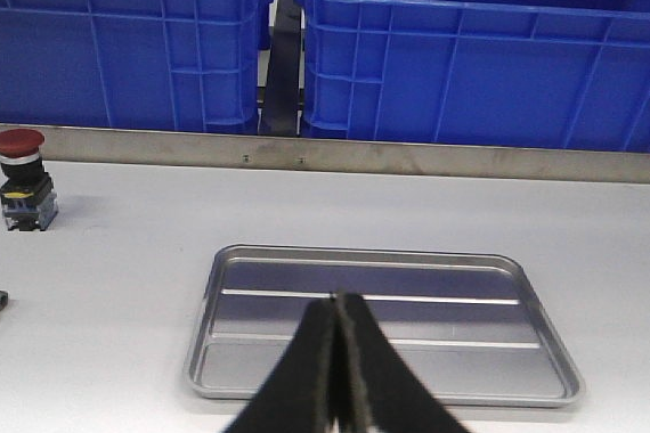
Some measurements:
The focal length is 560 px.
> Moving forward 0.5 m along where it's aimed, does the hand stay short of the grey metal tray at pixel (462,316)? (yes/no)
No.
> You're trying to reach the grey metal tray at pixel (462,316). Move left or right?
right
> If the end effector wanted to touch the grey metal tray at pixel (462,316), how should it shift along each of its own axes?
Right 0.091 m, then down 0.154 m, then forward 0.242 m.
